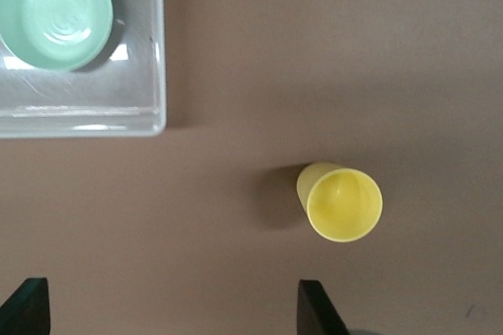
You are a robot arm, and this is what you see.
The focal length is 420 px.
Horizontal and vertical move so the jaws point at the mint-green bowl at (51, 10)? Round it. Go 15cm left and 18cm up.
The yellow cup - right of the hand or not? Yes.
How far is the mint-green bowl beyond where the jaws currently end, along the gripper axis? Round it. About 32cm along the axis.
